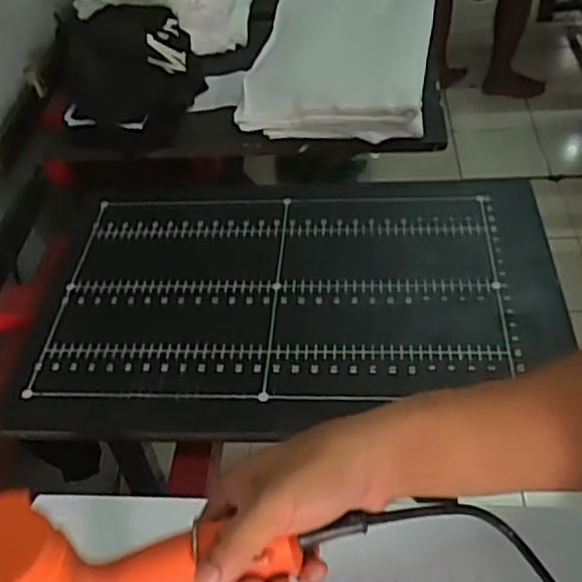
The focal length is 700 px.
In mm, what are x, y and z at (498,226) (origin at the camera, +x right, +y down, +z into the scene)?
(261, -81, 886)

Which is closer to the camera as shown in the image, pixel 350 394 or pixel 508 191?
pixel 350 394

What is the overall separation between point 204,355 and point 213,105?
1.797 feet

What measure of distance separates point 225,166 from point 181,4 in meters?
0.288

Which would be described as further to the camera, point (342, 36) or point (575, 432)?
point (342, 36)

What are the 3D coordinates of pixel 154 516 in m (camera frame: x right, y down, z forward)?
(-0.125, 0.206, 0.639)

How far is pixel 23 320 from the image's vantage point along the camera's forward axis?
2.907 feet

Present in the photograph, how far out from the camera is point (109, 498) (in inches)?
25.32

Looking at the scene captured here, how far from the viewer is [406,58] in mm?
1327

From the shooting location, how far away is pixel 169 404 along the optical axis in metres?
0.719

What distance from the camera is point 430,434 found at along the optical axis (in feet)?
1.279

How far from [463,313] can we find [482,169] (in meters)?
2.117

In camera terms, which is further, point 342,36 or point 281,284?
point 342,36

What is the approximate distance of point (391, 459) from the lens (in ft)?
1.265

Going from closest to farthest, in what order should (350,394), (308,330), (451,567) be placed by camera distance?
(451,567) < (350,394) < (308,330)

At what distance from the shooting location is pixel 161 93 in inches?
42.47

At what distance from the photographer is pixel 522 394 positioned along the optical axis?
1.322ft

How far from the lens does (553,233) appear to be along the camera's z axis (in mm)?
2276

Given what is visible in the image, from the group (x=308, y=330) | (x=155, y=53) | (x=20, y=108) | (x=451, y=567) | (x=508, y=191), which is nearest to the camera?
(x=451, y=567)

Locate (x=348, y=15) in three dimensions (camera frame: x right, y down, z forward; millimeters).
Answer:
(103, -492, 1265)

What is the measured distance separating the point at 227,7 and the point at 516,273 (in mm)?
769

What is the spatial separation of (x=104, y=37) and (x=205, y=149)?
0.213 meters

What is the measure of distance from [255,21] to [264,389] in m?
0.886
